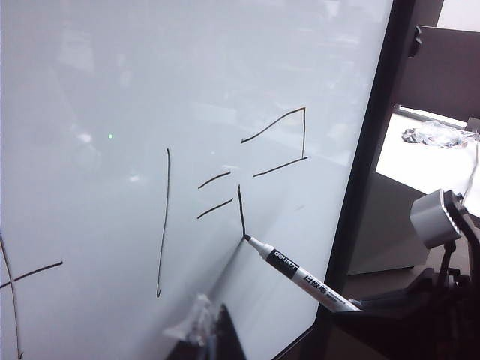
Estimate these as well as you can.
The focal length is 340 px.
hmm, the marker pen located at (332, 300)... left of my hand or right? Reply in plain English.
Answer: My answer: right.
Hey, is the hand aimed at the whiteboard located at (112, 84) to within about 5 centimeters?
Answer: No.
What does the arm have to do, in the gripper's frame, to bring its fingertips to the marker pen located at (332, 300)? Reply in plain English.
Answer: Move 8.1 centimeters to the right, 15.1 centimeters down and 14.2 centimeters forward.
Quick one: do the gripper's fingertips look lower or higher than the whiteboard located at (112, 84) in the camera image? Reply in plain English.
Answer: In the camera image, the gripper's fingertips appear lower than the whiteboard located at (112, 84).
